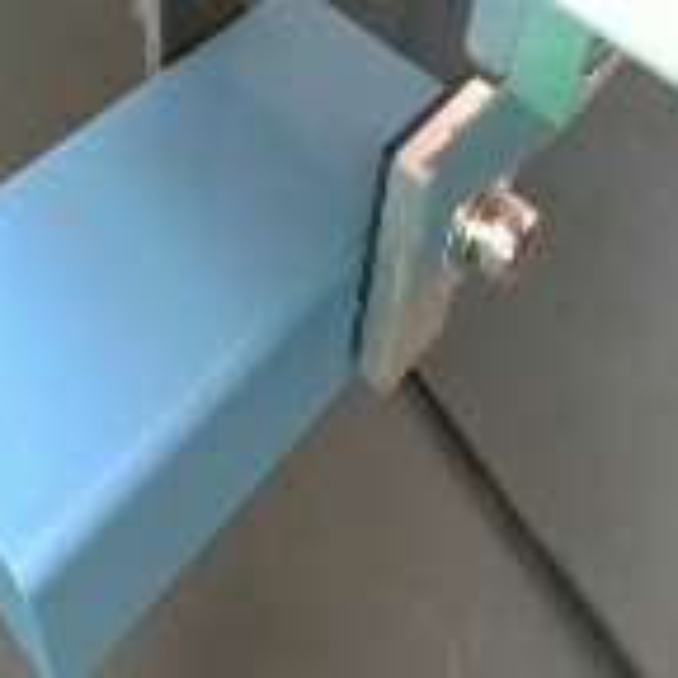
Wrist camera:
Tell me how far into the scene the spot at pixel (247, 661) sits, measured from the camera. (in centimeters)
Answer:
The depth is 28.3 centimeters.
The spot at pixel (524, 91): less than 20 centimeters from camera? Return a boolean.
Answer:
true
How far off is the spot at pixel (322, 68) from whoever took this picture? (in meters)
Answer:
Estimated at 0.151 meters.
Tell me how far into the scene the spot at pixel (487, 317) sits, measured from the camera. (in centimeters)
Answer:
It's roughly 33.7 centimeters from the lens.
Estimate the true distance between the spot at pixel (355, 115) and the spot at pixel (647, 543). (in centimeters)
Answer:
Just about 21.5 centimeters.
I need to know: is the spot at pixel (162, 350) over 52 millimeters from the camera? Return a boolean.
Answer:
true
